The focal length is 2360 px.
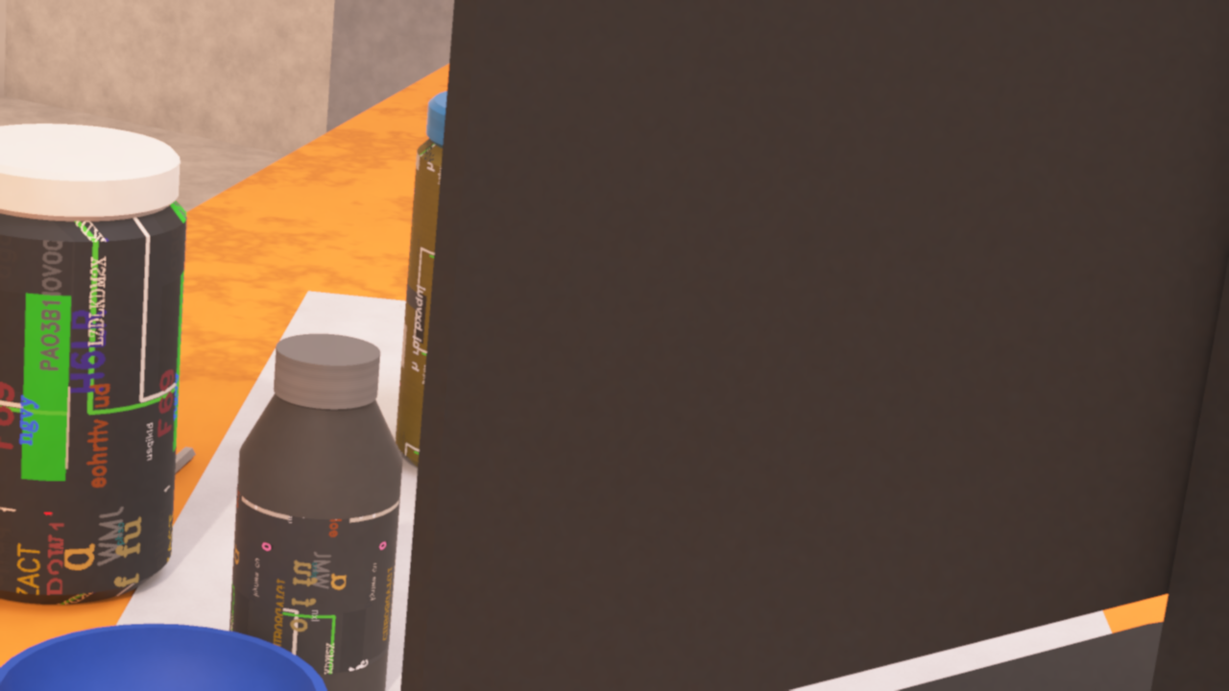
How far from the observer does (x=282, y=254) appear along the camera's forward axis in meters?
1.17

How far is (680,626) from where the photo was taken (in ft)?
1.75

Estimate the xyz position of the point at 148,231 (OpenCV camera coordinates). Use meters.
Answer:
(-0.142, -0.035, 0.721)

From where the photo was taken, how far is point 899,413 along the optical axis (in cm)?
55.6

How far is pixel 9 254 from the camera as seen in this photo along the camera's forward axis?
707mm

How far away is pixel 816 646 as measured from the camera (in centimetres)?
56.2

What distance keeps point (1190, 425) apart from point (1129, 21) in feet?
0.40

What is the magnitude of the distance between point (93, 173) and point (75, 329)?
48mm

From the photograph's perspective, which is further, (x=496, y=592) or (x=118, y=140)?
(x=118, y=140)

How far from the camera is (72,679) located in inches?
26.03

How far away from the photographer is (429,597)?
19.09 inches

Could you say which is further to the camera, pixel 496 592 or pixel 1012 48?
pixel 1012 48

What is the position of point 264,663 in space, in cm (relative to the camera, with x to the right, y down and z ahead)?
(-9.9, 9.0, 66.9)

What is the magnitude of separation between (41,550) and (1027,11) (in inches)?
14.26

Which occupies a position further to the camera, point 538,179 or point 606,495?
point 606,495

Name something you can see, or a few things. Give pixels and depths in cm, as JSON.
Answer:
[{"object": "bottle", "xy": [320, 513], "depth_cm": 66.8}]

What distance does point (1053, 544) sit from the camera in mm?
607

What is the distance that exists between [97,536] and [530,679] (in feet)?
0.89
